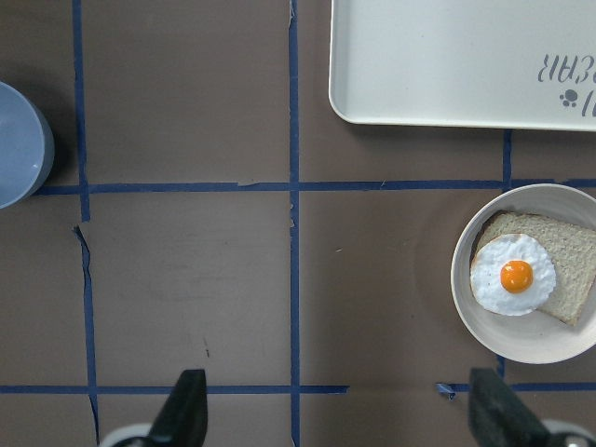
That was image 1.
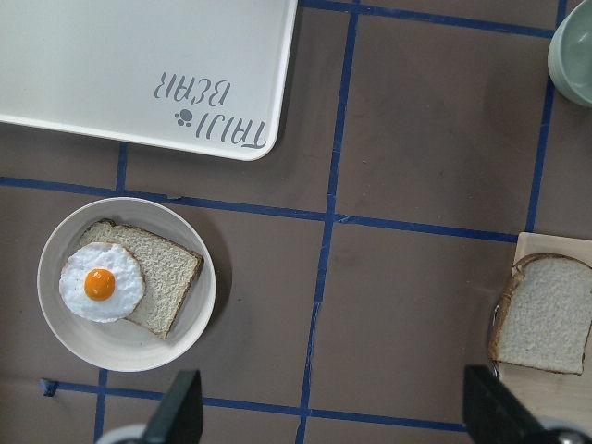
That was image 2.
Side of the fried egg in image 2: left.
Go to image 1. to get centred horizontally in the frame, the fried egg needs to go left.
